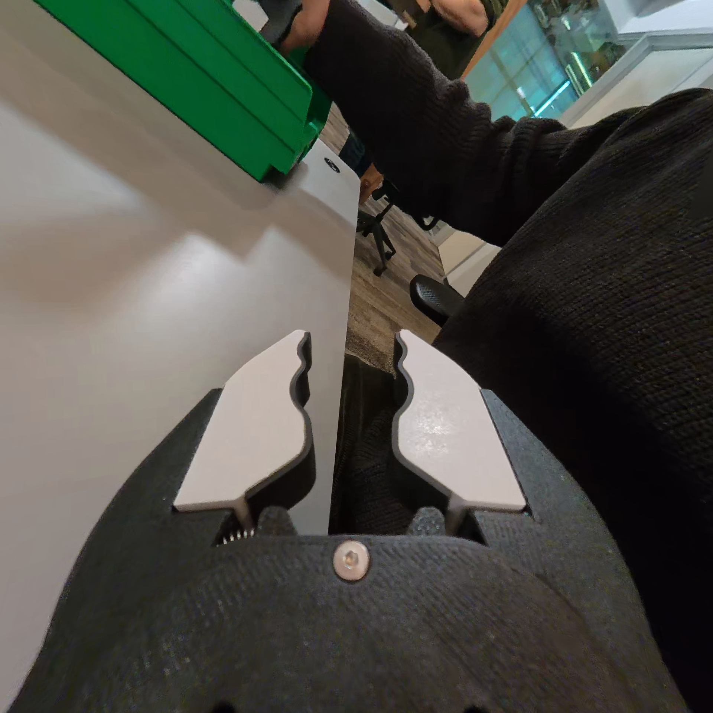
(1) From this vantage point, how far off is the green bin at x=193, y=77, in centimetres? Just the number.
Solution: 25.9
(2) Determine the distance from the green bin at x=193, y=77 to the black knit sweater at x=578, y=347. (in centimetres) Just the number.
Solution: 37.6
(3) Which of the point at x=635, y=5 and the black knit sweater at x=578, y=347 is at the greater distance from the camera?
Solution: point at x=635, y=5
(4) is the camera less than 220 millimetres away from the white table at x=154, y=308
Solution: yes
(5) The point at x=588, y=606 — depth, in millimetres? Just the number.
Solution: 47
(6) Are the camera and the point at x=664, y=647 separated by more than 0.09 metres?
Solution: yes
